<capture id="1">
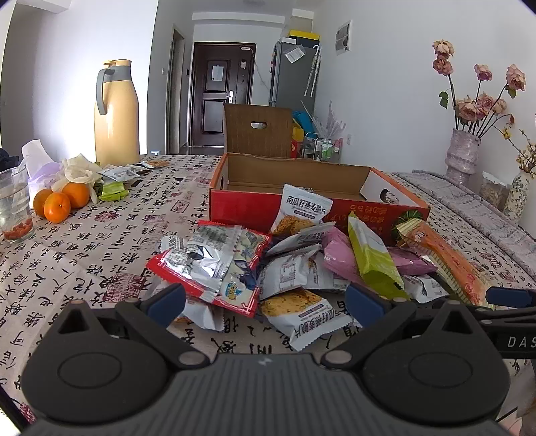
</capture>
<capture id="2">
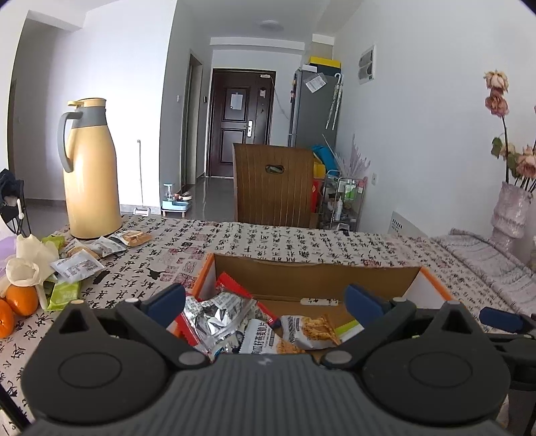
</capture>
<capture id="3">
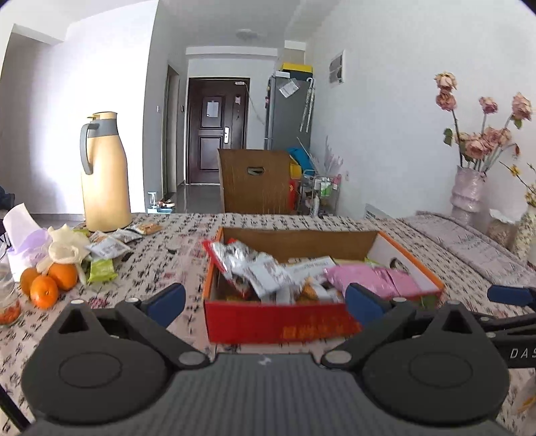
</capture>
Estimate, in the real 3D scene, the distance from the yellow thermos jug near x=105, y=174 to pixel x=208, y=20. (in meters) Estimated: 3.440 m.
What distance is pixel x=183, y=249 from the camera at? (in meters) Approximately 0.515 m.
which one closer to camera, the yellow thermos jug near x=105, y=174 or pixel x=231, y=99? The closer one is the yellow thermos jug near x=105, y=174.
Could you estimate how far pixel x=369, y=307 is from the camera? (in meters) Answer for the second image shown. Somewhere near 0.108 m.
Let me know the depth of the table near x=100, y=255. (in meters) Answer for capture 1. Its depth is about 0.265 m.
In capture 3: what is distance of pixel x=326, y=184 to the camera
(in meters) It's about 2.104 m away.
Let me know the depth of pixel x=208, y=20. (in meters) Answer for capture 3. It's 2.649 m away.
